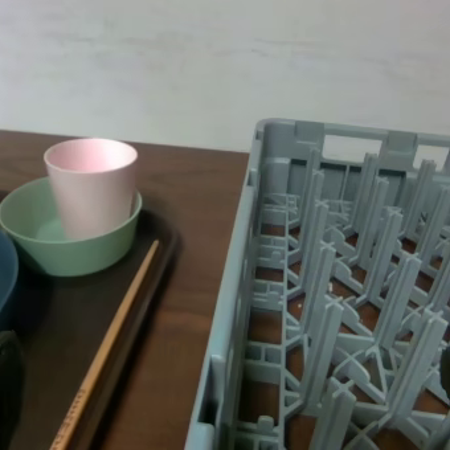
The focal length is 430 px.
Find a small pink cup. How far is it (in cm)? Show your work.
Location: (99, 180)
Edges: (55, 194), (134, 176)
Apparent size = sqrt((134 - 55)^2 + (194 - 176)^2) = 81 px
Actual size: about 6.5 cm
Depth = focal length * actual size / apparent size = 430 * 6.5 / 81 = 34.5 cm
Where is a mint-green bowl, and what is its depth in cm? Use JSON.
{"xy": [61, 257], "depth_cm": 33.4}
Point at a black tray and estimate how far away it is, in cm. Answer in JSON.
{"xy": [64, 306], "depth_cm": 33.0}
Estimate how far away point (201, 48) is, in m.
0.548
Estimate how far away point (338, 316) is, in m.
0.224
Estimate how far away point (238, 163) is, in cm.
58.3
